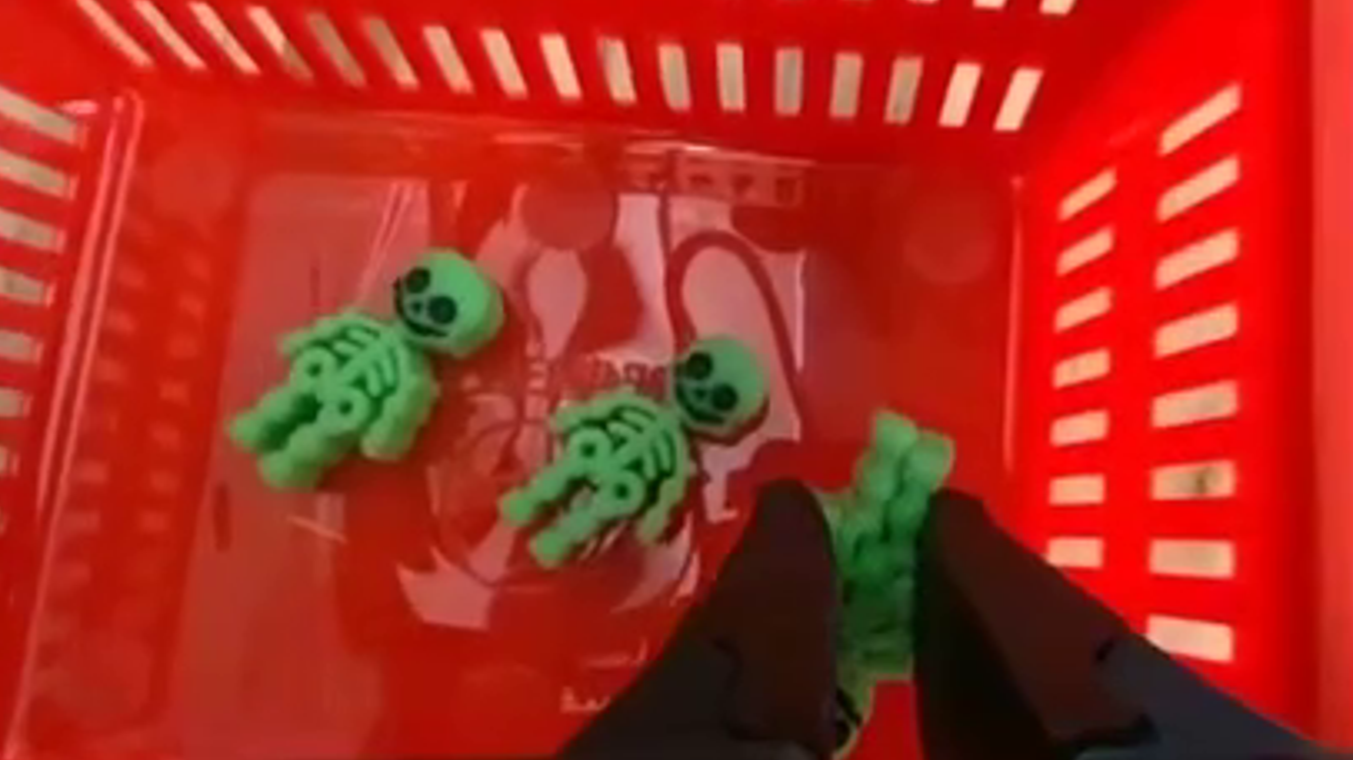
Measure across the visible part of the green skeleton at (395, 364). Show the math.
Physical span ~ 3.4 cm
Edges: (251, 449), (501, 303)
Span in pixels = sqrt((501 - 251)**2 + (449 - 303)**2) = 290 px
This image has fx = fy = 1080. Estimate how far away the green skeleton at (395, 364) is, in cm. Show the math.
Distance from the camera = focal length * physical span / span in pixels = 1080 * 3.4 / 290 = 12.7 cm
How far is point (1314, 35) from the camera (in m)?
0.087
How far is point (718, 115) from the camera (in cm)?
13.6
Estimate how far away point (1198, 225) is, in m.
0.102
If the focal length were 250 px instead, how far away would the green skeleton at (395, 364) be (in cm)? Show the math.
Distance from the camera = focal length * physical span / span in pixels = 250 * 3.4 / 290 = 2.9 cm
